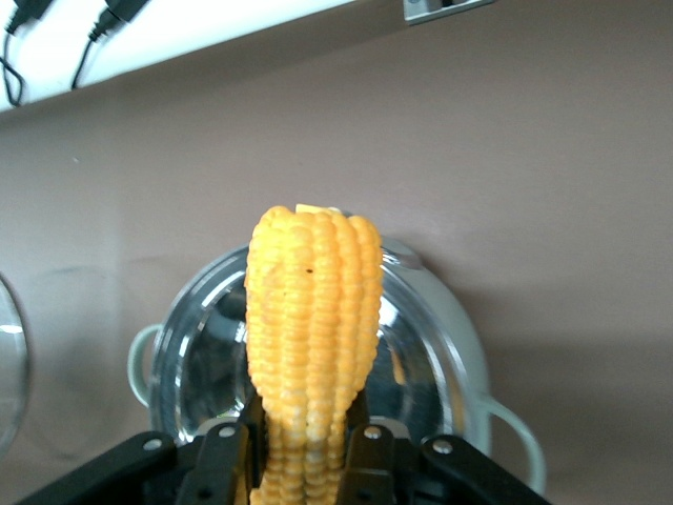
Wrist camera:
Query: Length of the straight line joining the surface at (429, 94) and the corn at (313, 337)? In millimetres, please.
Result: 328 millimetres
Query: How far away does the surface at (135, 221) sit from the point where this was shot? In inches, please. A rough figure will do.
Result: It's roughly 20 inches from the lens.
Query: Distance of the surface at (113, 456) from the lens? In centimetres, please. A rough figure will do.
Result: Close to 10 centimetres.
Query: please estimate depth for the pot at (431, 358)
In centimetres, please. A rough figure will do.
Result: Close to 24 centimetres.
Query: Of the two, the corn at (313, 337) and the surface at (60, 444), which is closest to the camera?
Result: Should be the corn at (313, 337).
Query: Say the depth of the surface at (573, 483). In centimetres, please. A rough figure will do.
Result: Roughly 32 centimetres.
